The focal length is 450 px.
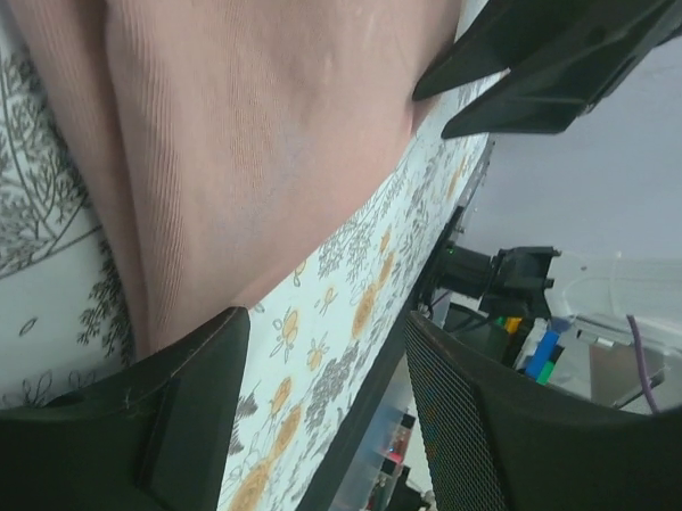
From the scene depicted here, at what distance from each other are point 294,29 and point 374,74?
71 millimetres

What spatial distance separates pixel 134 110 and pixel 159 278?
39 mm

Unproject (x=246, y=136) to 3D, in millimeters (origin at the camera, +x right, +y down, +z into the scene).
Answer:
(-27, -34, 128)

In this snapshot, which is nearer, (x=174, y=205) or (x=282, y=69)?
(x=174, y=205)

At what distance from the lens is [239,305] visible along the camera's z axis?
154 millimetres

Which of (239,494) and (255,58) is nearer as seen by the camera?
(255,58)

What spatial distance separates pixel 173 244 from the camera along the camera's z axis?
104 millimetres

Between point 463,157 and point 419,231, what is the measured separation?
160 mm

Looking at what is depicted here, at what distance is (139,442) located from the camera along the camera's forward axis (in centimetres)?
6.6

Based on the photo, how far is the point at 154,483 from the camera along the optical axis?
7.1cm

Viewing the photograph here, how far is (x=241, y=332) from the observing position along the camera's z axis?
14.1 cm

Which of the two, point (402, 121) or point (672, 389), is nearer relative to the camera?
point (402, 121)

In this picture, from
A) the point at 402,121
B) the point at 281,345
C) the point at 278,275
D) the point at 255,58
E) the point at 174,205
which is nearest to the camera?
the point at 174,205

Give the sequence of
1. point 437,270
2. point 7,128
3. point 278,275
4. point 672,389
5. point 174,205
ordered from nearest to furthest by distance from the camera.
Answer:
point 7,128
point 174,205
point 278,275
point 437,270
point 672,389

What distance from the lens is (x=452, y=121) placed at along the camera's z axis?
0.240 meters

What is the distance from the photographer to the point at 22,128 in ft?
0.237

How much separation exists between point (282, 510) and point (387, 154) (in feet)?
0.786

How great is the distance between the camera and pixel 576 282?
50.0 cm

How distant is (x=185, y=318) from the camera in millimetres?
120

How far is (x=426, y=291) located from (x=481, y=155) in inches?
10.32

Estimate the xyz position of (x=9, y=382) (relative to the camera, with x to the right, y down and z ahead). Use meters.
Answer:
(-0.065, 0.025, 0.084)

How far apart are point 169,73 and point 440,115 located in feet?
0.972

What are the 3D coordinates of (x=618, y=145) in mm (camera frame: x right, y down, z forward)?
(422, -168, 688)
